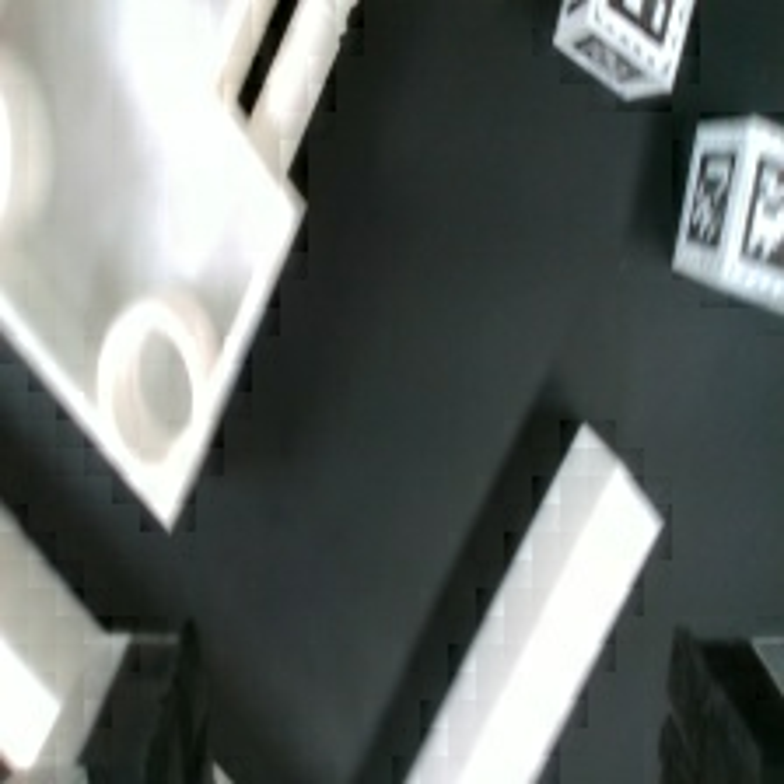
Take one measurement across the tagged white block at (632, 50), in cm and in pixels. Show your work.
True span ≈ 3.9 cm
Endpoints: (561, 50), (680, 50)
Span in the image = 680 - 561 = 119 px
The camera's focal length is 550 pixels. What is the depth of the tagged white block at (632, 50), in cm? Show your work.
Depth = focal length · true span / span in the image = 550 · 3.9 / 119 = 18.0 cm
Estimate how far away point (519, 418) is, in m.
0.216
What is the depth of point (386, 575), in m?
0.219
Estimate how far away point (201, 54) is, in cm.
18.9
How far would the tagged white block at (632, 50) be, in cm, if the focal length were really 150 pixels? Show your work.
Depth = focal length · true span / span in the image = 150 · 3.9 / 119 = 4.9 cm
